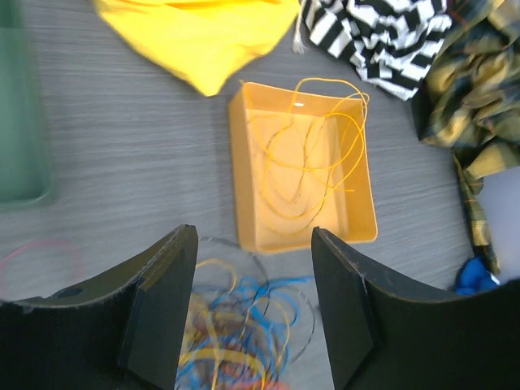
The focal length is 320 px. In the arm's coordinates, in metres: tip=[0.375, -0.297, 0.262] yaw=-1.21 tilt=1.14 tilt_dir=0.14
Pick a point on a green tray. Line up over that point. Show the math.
Green tray: pixel (24, 156)
Where the gripper would land: (163, 253)
Offset right in the image: about -0.142 m
Offset up in the image: about 0.094 m
Image right, in the arm's axes = (cos(yaw), sin(yaw)) = (cos(-1.21), sin(-1.21)) = (0.353, -0.936)
Image up, in the arm's axes = (-sin(yaw), cos(yaw)) = (0.936, 0.353)
Move = offset right * image right + offset up * image up = -0.142 * (0.353, -0.936) + 0.094 * (0.936, 0.353) = (0.038, 0.166) m
Goal = tip + move = (0.375, -0.297) + (0.038, 0.166) = (0.413, -0.131) m
Length of the move = sqrt(0.038^2 + 0.166^2) = 0.170 m
Already lined up (within 0.02 m)? 0.170 >= 0.02, so no
